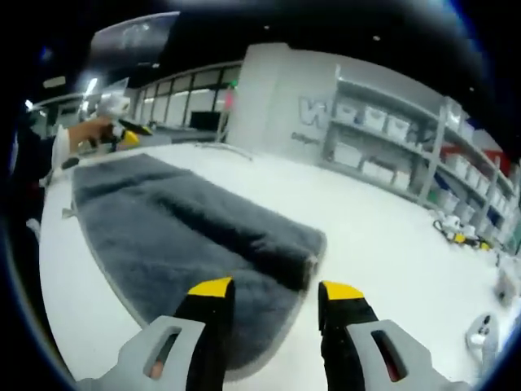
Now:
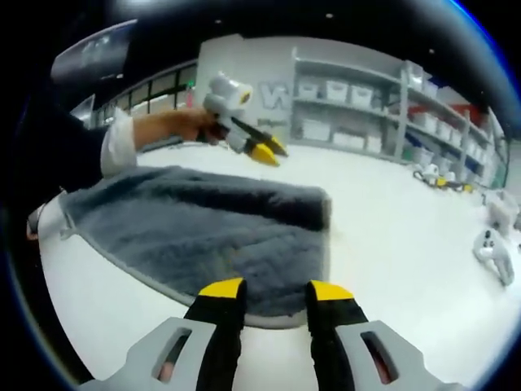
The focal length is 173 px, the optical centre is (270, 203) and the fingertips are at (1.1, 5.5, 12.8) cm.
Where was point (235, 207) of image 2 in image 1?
[219, 238]
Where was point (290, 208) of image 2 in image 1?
[270, 258]
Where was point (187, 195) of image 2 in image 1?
[179, 212]
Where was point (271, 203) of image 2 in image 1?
[252, 247]
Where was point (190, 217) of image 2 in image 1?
[173, 237]
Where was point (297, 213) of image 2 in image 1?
[278, 264]
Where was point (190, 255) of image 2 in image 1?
[157, 280]
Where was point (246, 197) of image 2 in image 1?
[229, 232]
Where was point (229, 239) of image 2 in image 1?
[196, 275]
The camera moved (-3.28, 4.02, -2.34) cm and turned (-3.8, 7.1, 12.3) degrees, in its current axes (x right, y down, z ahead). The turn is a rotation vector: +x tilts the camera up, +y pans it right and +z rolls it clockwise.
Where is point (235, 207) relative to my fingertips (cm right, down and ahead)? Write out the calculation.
Match in image 1: (219, 238)
Lens distortion: too large to triangulate
Depth ≈ 21.8 cm
Right of the camera = (x − centre x) × depth / focal length = (235 − 270) × 21.8 / 173 = -4.4 cm
Down from the camera = (y − centre y) × depth / focal length = (207 − 203) × 21.8 / 173 = 0.5 cm
From the fingertips = (right, down, depth) − fingertips = (-4.4, 0.5, 21.8) − (1.1, 5.5, 12.8) = (-5.5, -5.0, 9.0) cm
Is that point where the fingertips would close? no
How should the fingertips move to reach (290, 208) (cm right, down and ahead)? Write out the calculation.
Match in image 1: (270, 258)
Lens distortion: small
Without the rotation = (270, 258) rotated by (3.8, -7.1, -12.3) degrees = (259, 247)
Disparity in y = 247 − 208 = 39 px
Pixels from centre = 247 − 203 = 44 px
Depth = (focal length × move down − pixels from centre × move ahead) / disparity = (173 × 4.02 − 44 × (-2.34)) / 39 = (695.46 − (-102.96)) / 39 = 798.42 / 39 = 20.5 cm
Right of the camera = (x − centre x) × depth / focal length = (290 − 270) × 20.5 / 173 = 2.4 cm
Down from the camera = (y − centre y) × depth / focal length = (208 − 203) × 20.5 / 173 = 0.6 cm
From the fingertips = (right, down, depth) − fingertips = (2.4, 0.6, 20.5) − (1.1, 5.5, 12.8) = (1.3, -4.9, 7.7) cm
Is that point where the fingertips would close? no
